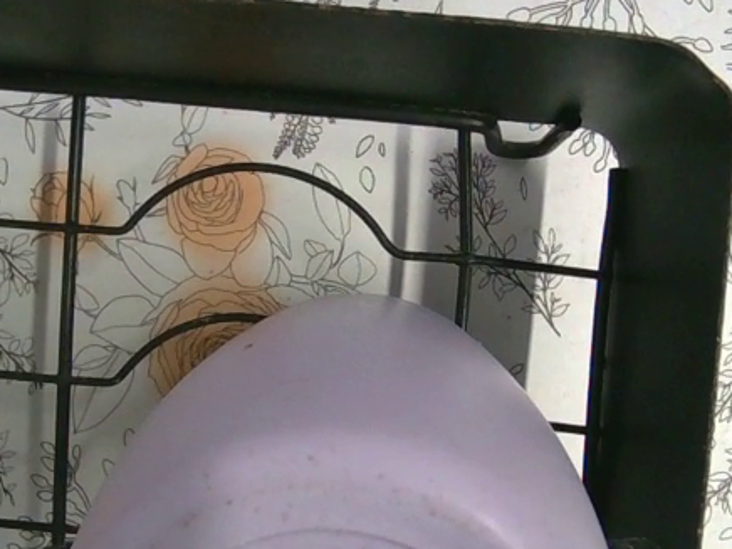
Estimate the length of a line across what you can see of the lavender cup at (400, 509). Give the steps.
Real size ≈ 5.6 cm
Endpoints: (93, 509), (593, 509)
Size in pixels = 593 − 93 = 500 px
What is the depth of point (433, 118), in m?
0.162
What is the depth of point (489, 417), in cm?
8.8
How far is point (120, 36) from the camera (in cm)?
13.9
